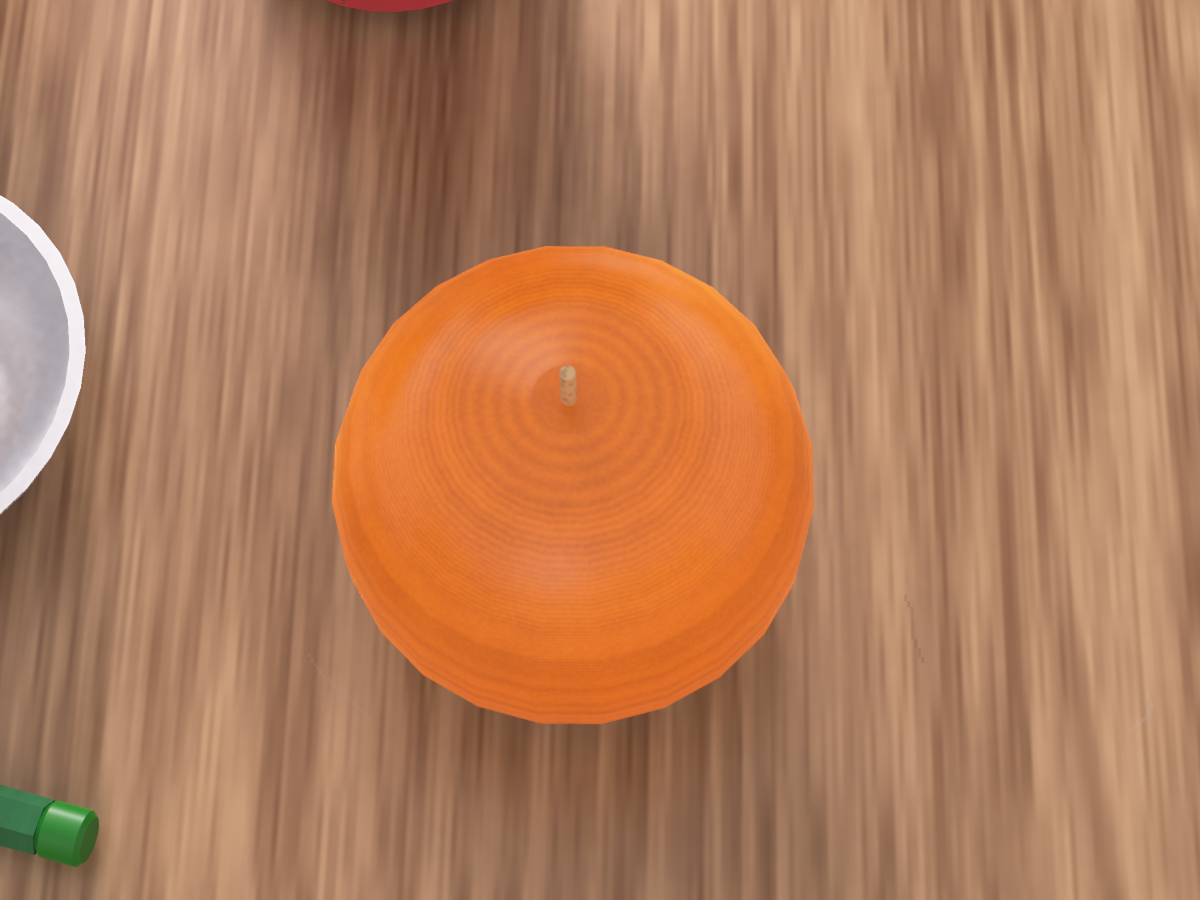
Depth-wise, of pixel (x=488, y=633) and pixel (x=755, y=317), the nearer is pixel (x=488, y=633).
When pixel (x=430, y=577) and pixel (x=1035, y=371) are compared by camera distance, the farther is pixel (x=1035, y=371).
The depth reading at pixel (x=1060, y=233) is 45 centimeters.
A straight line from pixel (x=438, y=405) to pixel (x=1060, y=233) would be 16 centimeters long.
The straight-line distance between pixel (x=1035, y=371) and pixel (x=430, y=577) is 14 centimeters.
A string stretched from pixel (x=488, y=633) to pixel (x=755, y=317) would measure 11 centimeters.
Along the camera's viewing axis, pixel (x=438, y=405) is 36 centimeters out.
